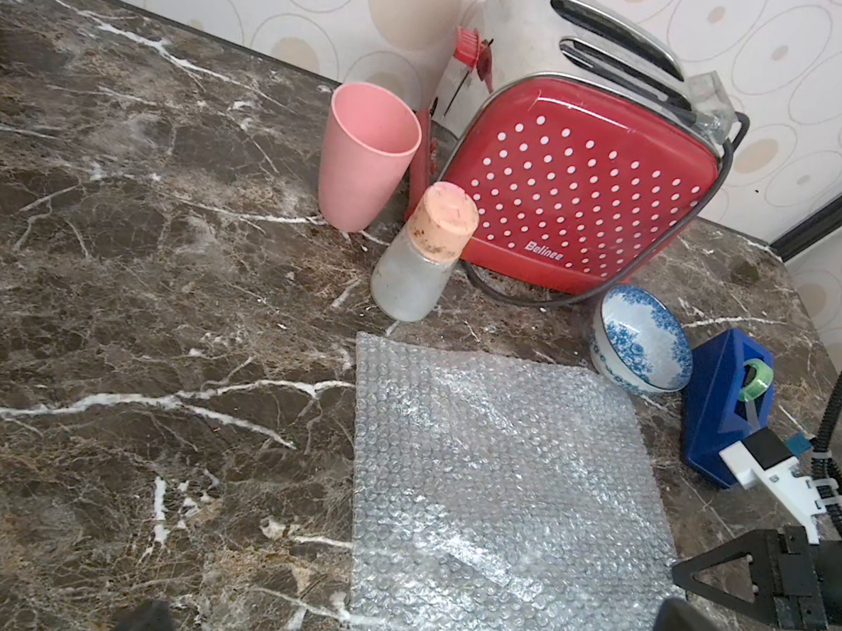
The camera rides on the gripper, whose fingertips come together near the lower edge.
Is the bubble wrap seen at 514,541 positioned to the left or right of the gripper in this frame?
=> Hmm, right.
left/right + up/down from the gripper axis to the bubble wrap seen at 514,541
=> You'd move 83 mm right and 212 mm down.
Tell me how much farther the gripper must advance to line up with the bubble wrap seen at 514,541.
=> I'd say 219 mm.
